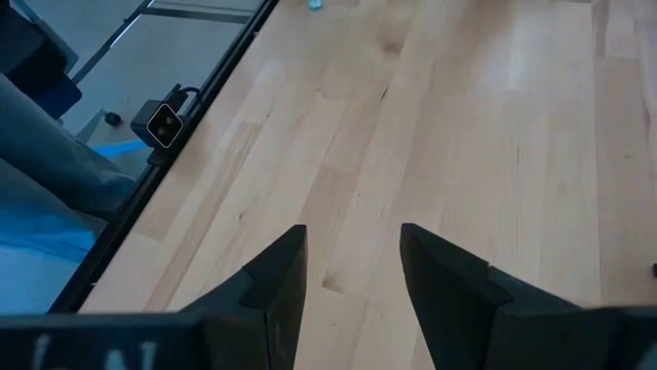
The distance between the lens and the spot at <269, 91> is 464 mm.
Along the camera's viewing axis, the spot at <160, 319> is 35 mm out.
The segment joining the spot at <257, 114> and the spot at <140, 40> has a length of 2133 mm.
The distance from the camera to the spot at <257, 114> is 446 mm.
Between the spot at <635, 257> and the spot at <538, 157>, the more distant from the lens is the spot at <538, 157>.
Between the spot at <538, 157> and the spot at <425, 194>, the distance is 131 mm.
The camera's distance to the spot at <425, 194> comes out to 354 mm.
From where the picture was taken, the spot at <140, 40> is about 2090 mm away.
